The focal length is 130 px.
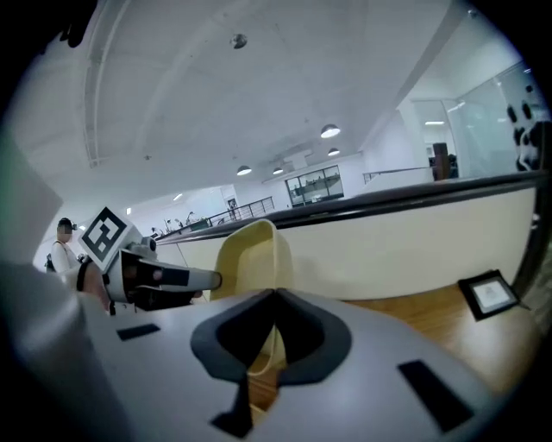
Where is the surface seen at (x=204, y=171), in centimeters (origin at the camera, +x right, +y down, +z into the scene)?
(-266.5, -194.8, 425.6)

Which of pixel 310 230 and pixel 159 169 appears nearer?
pixel 310 230

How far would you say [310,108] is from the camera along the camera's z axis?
9.288ft

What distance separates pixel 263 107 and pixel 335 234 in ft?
12.234

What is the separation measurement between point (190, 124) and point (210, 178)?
2.549 metres

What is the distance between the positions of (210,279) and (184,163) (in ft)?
15.717

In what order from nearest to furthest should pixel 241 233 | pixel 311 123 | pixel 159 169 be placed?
1. pixel 241 233
2. pixel 159 169
3. pixel 311 123

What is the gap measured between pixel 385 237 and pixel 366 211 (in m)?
0.080

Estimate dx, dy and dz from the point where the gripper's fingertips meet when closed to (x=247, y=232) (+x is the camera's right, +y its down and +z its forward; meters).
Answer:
(-0.034, -0.041, 0.074)

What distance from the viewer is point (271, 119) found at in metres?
3.096

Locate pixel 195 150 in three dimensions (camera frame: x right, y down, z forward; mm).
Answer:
(-2535, -2281, 3339)

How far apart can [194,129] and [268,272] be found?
13.092ft

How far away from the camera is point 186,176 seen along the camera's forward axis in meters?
3.873

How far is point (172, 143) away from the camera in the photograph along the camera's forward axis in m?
2.621

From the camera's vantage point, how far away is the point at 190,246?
657 mm

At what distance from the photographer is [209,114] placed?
7.470 ft

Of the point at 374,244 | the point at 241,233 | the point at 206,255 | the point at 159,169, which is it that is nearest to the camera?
the point at 241,233

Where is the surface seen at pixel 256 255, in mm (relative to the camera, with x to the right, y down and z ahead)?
(-28, 43, 176)

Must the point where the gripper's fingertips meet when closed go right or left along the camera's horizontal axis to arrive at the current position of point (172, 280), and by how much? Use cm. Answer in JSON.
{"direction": "left", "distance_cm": 10.5}

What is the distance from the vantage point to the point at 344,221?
0.286 metres

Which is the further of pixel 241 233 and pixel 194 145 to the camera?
pixel 194 145

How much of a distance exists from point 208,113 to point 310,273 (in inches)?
144.52

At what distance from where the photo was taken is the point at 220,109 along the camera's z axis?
7.381 feet

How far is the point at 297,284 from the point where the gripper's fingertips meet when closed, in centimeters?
33.4

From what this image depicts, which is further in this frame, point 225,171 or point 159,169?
point 225,171

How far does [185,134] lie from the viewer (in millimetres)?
2556

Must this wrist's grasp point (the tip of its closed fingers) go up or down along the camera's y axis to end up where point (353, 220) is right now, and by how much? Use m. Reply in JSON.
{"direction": "up", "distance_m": 0.061}
